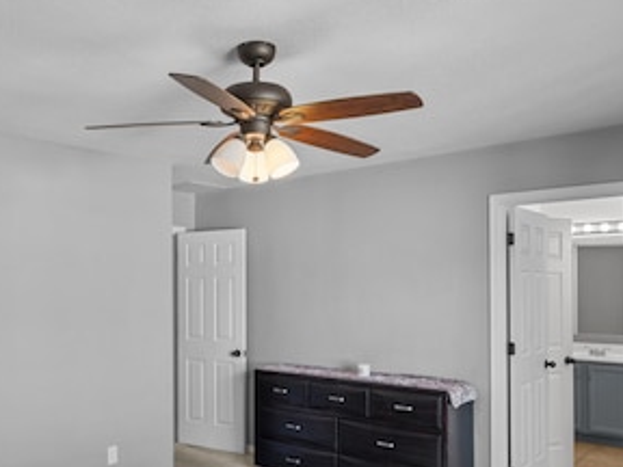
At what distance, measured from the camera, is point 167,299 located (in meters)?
4.45

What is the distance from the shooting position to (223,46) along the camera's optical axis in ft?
7.86

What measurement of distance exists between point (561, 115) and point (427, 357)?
1.84 m

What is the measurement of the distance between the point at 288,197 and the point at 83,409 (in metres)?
2.37

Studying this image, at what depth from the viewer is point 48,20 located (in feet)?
7.07

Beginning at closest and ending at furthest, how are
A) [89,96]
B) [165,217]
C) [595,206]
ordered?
[89,96], [165,217], [595,206]

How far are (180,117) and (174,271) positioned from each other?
2.69 meters

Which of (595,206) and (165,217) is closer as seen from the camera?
(165,217)

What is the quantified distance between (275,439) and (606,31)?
3492 millimetres

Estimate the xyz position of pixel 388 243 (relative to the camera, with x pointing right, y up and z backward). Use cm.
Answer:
(54, -9, -470)

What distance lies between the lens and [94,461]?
3.87 m

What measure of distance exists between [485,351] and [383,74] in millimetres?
2232

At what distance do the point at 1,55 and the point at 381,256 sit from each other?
9.91 feet

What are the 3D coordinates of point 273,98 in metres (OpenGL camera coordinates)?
(-0.14, 0.46, -2.20)

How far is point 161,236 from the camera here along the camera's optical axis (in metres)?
4.44

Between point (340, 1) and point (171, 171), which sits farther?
point (171, 171)

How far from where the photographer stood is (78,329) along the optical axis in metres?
3.87

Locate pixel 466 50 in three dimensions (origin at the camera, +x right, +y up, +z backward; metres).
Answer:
(0.60, 0.72, -2.62)

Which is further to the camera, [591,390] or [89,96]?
[591,390]

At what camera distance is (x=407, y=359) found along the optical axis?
15.0 ft

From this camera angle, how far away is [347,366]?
4864 mm

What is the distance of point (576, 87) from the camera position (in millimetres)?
3152

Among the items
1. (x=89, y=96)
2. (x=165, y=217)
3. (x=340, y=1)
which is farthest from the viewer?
(x=165, y=217)
